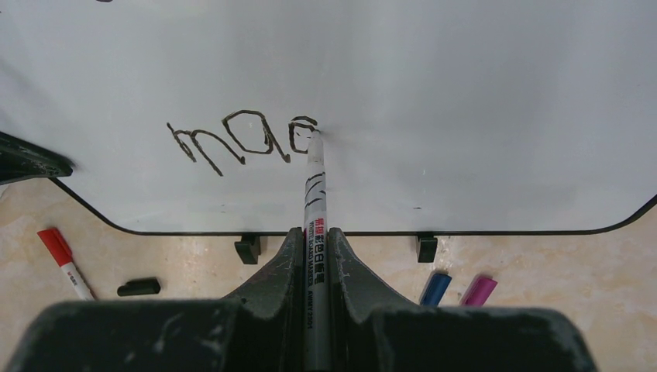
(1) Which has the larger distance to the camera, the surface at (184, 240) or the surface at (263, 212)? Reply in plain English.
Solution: The surface at (184, 240) is further away.
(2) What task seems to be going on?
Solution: Writing with a marker
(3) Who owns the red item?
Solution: Can't tell from the photo
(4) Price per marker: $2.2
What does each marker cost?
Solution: Each marker costs $2.2.
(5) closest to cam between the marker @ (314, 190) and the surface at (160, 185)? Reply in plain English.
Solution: The marker @ (314, 190) sits closer.
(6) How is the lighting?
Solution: The scene is somewhat dim, with soft shading across the white surface.
